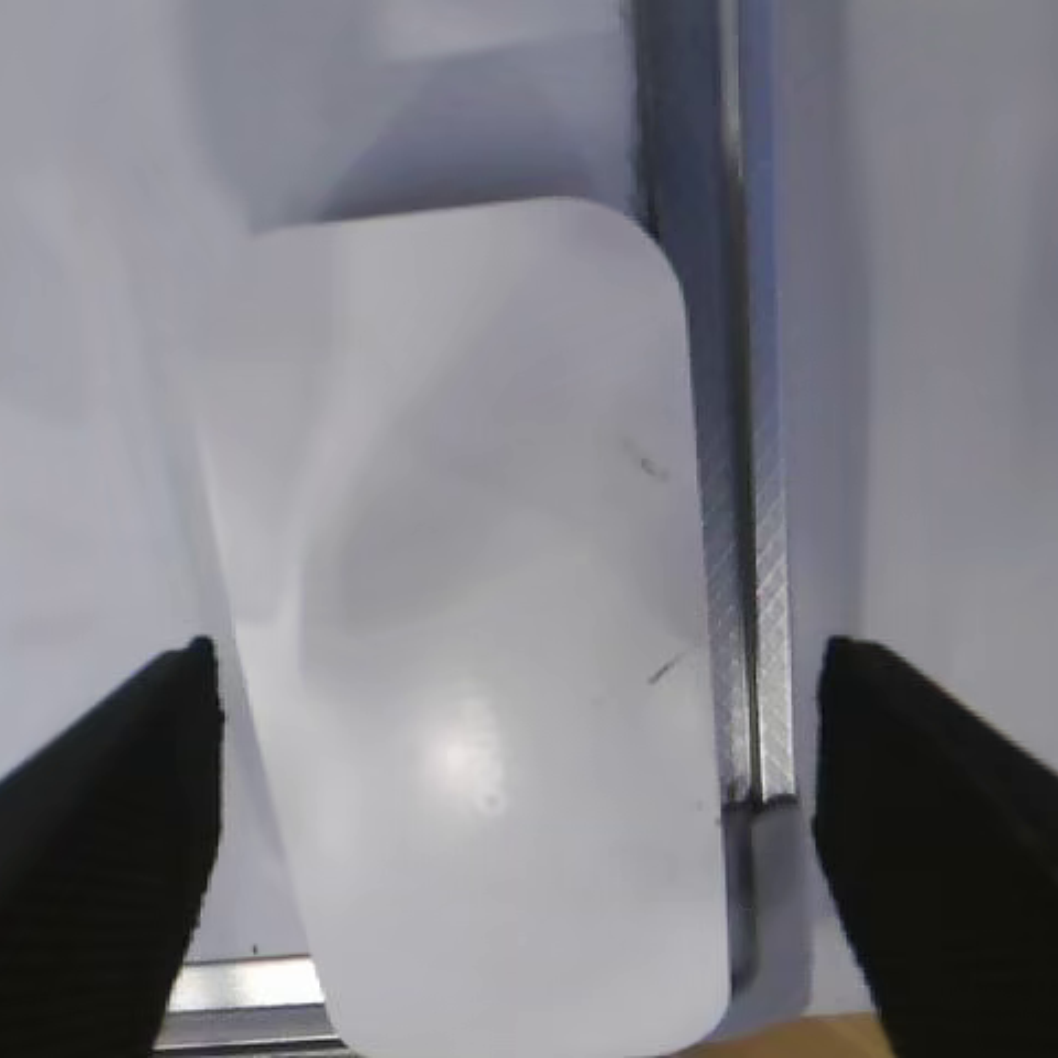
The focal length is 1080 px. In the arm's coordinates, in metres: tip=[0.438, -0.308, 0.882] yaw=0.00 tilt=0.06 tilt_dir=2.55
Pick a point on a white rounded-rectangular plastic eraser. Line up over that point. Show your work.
White rounded-rectangular plastic eraser: at (486, 640)
Going straight down, the gripper lands at: (516, 629)
Gap right in the picture: about -0.004 m
Gap up in the picture: about -0.002 m
Picture right, in the arm's axes = (cos(yaw), sin(yaw)) = (cos(0.00), sin(0.00)) = (1.000, 0.000)
Picture up, in the arm's axes = (-sin(yaw), cos(yaw)) = (0.000, 1.000)
Move = gap right * picture right + gap up * picture up = -0.004 * (1.000, 0.000) + (-0.002) * (0.000, 1.000) = (-0.004, -0.002) m
Target = tip + move = (0.438, -0.308) + (-0.004, -0.002) = (0.434, -0.310) m
Distance to move = sqrt((-0.004)^2 + (-0.002)^2) = 0.004 m
Lined up to begin with (within 0.02 m)? 0.004 < 0.02, so yes
